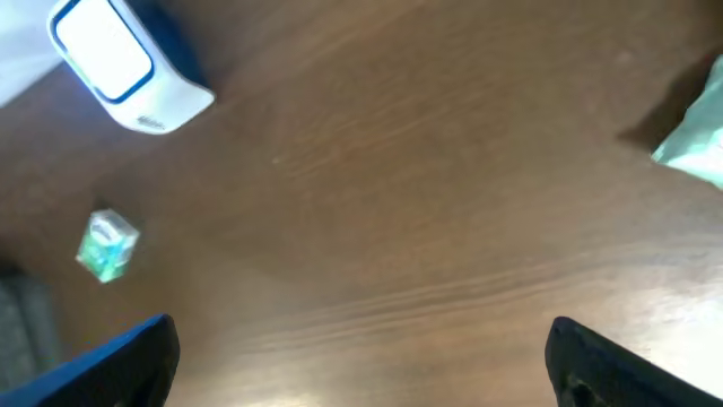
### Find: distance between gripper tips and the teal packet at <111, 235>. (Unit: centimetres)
44.4

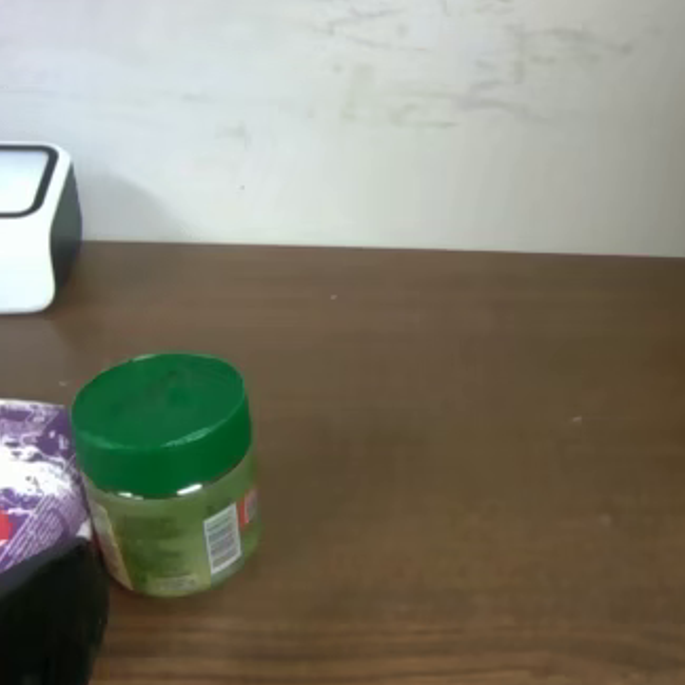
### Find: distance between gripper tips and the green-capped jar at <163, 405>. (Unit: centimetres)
20.4

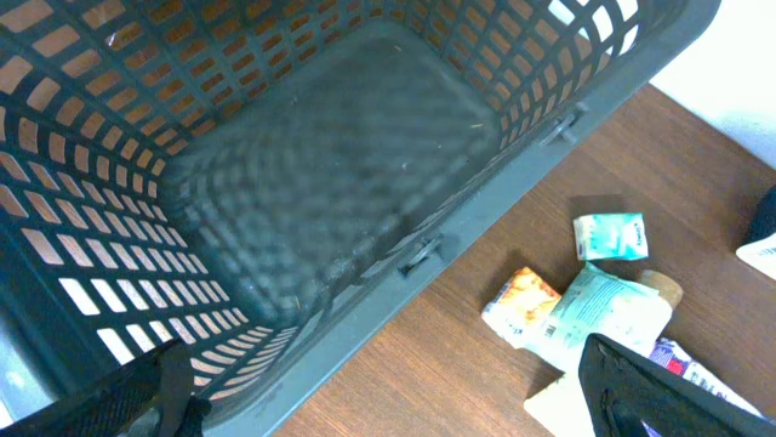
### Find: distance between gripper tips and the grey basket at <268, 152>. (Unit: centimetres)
36.1

